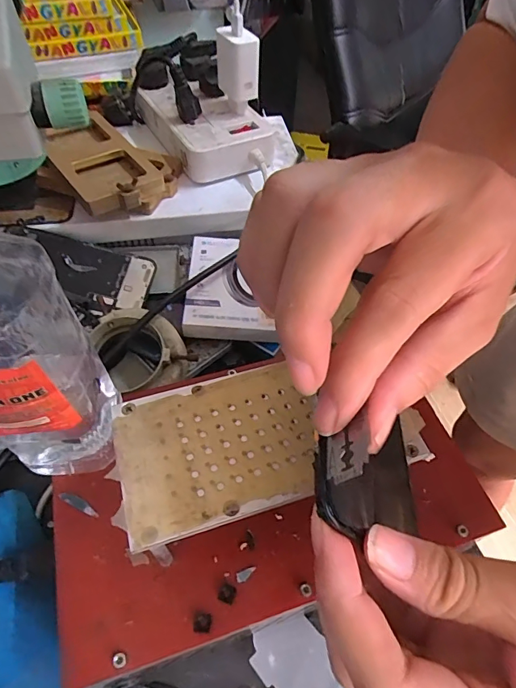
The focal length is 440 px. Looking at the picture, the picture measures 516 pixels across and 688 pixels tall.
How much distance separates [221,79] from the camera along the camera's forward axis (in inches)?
18.71

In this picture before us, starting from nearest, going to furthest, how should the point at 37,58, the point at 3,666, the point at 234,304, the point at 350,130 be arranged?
the point at 3,666, the point at 234,304, the point at 37,58, the point at 350,130

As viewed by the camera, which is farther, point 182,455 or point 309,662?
point 309,662

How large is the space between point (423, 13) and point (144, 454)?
1.26m

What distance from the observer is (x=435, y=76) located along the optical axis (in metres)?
1.17

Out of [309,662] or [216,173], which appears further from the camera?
[216,173]

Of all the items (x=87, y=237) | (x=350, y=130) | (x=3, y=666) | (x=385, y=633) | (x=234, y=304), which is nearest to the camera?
(x=385, y=633)

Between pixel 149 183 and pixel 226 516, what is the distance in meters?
0.33

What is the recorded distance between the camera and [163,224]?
1.477 ft

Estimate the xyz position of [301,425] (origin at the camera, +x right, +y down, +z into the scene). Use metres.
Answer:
(0.024, 0.045, 0.242)

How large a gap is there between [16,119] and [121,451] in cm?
24.1

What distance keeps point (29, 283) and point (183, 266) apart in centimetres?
27.7

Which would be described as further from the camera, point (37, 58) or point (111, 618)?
point (37, 58)

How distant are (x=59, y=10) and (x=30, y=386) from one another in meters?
0.56

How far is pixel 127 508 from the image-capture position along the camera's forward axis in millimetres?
214

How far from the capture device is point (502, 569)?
5.80 inches

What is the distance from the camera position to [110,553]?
251 millimetres

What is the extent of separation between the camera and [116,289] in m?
0.41

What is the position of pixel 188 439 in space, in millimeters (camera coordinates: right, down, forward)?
(-38, 52, 237)

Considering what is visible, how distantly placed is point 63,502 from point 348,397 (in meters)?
0.21

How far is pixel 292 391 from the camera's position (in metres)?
0.26

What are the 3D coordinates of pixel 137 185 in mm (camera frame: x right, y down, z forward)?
(-116, -152, 420)

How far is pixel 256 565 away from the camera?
0.25 metres
